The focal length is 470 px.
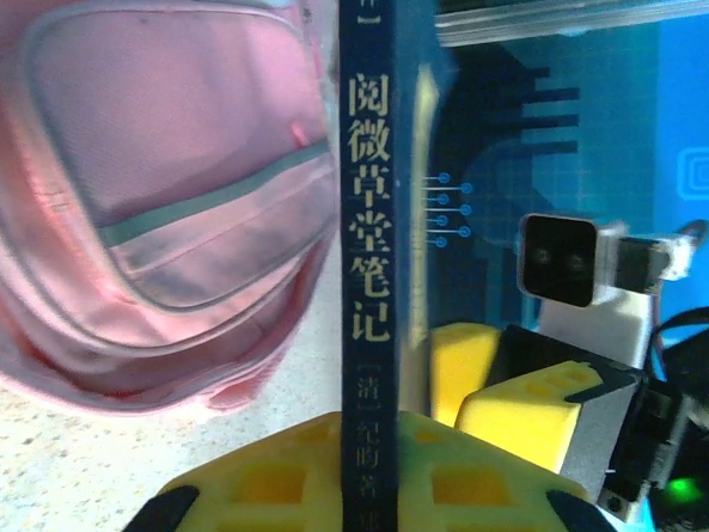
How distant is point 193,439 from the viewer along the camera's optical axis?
0.363 meters

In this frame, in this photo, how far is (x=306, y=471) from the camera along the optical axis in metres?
0.068

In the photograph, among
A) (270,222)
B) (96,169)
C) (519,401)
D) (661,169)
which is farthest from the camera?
(661,169)

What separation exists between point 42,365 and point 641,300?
0.266 metres

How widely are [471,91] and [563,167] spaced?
0.204 m

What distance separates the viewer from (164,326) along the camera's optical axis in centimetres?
24.8

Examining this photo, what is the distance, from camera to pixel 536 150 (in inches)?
29.32

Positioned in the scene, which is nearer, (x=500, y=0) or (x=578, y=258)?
(x=578, y=258)

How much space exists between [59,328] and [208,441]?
0.215 meters

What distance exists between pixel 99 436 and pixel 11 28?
0.737ft

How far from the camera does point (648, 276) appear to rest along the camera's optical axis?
0.649 feet

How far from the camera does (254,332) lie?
31.7 centimetres

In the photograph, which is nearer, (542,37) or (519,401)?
(519,401)

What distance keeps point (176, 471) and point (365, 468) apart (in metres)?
0.341

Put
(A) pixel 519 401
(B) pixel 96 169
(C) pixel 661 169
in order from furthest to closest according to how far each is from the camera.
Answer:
(C) pixel 661 169, (B) pixel 96 169, (A) pixel 519 401

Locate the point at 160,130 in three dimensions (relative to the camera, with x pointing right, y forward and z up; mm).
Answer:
(-94, 226, 65)

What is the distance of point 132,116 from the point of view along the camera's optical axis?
21.3 cm

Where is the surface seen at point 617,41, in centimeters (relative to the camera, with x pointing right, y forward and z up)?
(40.9, 70.9, 35.0)

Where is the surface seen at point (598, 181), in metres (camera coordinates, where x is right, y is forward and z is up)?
(0.376, 0.706, 0.131)

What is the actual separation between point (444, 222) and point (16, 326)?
26.50 inches

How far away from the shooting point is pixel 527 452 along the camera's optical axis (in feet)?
0.500

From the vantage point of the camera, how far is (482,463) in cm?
6.9

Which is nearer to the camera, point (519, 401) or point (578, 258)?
point (519, 401)
